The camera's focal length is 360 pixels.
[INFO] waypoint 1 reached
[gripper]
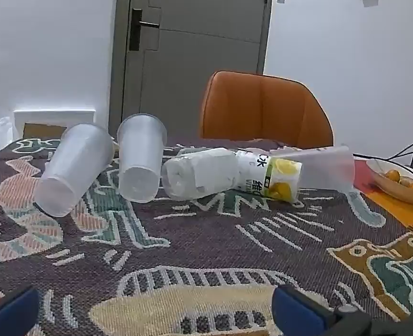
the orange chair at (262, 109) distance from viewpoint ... 43.0 inches
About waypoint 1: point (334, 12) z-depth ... 54.6 inches
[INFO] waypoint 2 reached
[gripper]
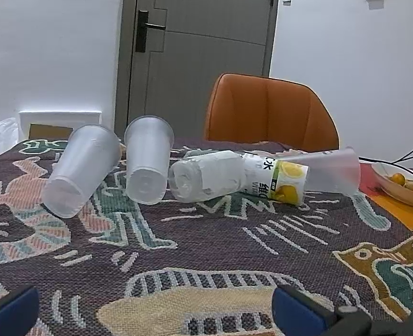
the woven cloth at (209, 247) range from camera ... 15.1 inches
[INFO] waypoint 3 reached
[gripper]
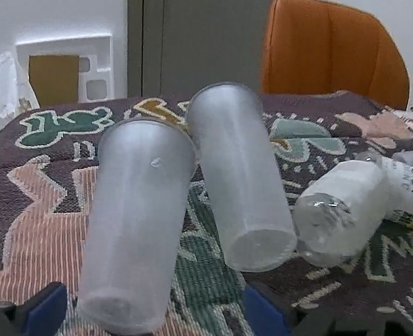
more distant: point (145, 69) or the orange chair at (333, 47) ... Point (145, 69)
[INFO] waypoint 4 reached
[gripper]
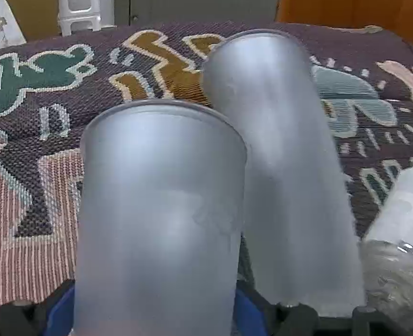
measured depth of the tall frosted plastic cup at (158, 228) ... 4.5 inches
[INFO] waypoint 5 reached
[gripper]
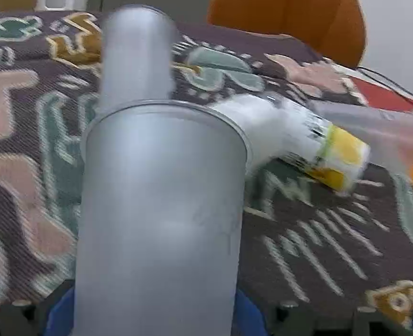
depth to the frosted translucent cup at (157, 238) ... 4.5 inches
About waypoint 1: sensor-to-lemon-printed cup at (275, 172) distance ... 19.5 inches
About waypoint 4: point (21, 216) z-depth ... 7.7 inches
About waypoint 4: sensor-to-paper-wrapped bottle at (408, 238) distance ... 6.4 inches
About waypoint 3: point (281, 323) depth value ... 4.2 inches
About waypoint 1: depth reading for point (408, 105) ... 41.7 inches
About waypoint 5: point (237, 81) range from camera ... 17.3 inches
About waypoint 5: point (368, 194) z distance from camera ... 15.2 inches
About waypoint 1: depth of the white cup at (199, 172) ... 17.4 inches
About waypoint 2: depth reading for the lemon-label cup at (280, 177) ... 19.5 inches
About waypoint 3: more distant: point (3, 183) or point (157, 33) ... Point (157, 33)
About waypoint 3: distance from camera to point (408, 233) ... 12.3 inches
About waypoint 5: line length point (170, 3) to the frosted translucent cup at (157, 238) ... 68.3 inches
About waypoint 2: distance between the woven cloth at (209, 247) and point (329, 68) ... 53.3 inches
